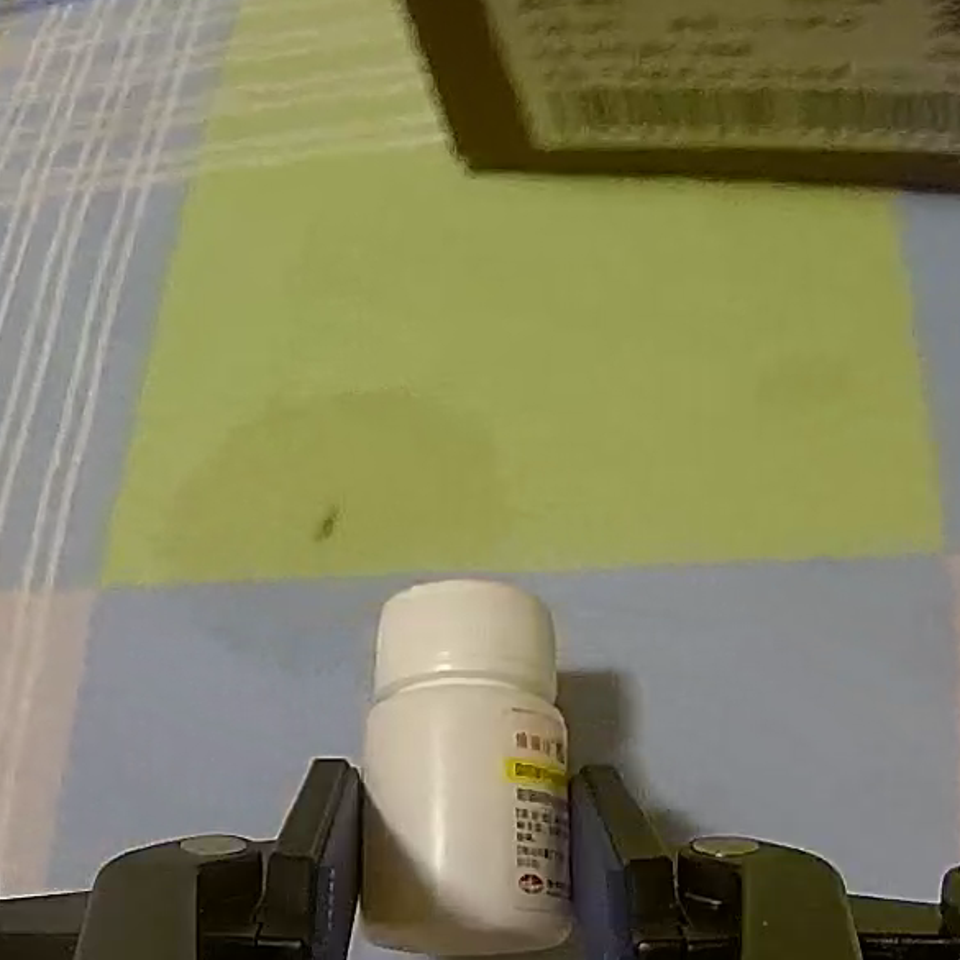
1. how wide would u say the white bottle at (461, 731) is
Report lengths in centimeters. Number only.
2.3
